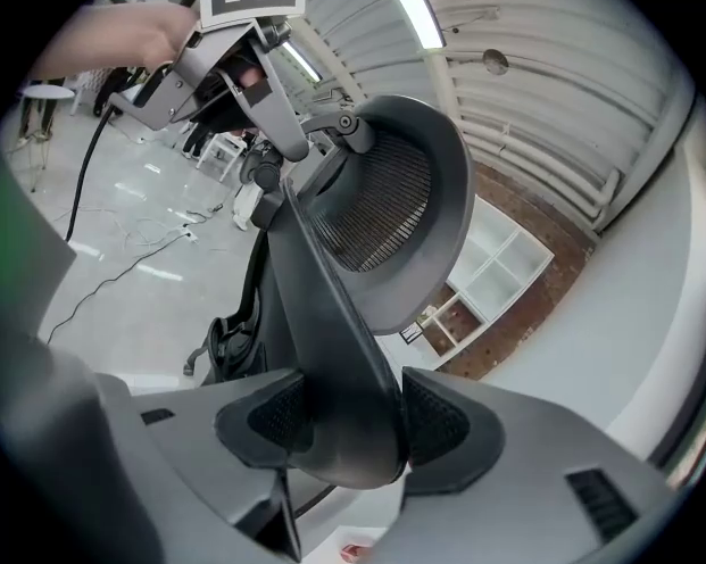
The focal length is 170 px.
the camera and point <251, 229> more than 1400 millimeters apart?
Yes
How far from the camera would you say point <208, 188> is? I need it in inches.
Approx. 76.6 inches
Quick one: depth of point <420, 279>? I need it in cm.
Approx. 12.5 centimeters
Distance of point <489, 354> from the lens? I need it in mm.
Approx. 1067 millimeters
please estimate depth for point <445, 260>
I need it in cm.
Approx. 12.3 centimeters
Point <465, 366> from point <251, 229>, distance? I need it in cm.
Approx. 297.6 centimeters
